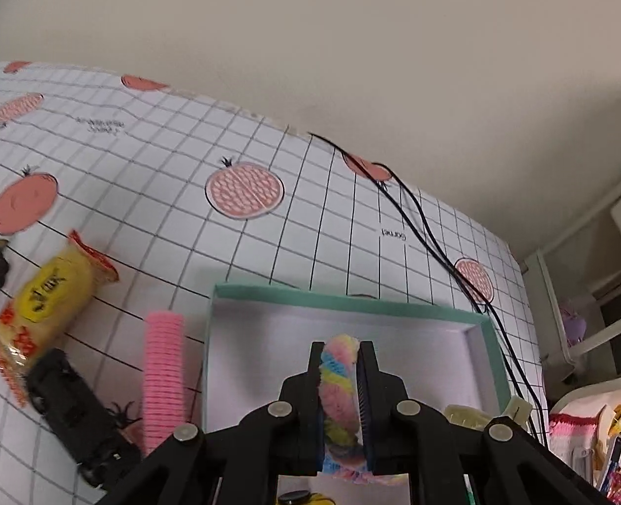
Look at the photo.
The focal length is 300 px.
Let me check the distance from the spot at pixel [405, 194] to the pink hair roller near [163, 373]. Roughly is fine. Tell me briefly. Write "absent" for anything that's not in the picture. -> 305 mm or so.
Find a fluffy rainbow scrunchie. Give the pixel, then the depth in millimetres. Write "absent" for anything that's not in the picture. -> [338, 378], 96 mm
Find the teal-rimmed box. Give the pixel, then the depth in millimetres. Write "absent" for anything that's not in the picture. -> [340, 298], 186 mm
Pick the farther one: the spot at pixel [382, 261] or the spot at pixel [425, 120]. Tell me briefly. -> The spot at pixel [425, 120] is more distant.
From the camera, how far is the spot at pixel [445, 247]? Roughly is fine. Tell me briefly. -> Its depth is about 314 mm.
